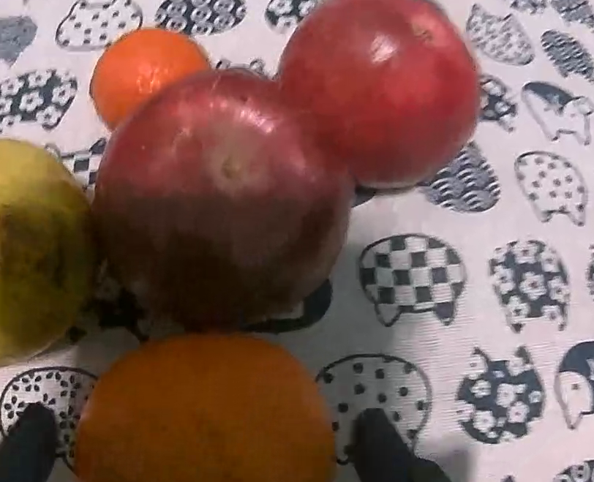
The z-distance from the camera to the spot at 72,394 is 124 millimeters.
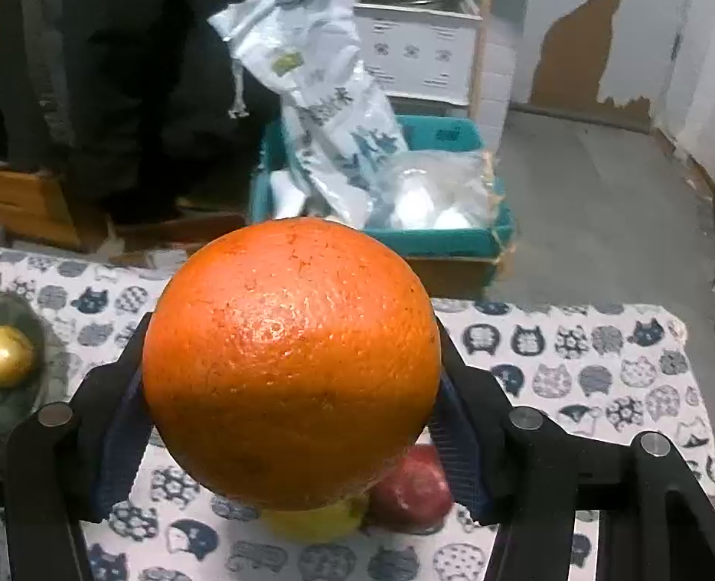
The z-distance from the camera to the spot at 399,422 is 87 millimeters.
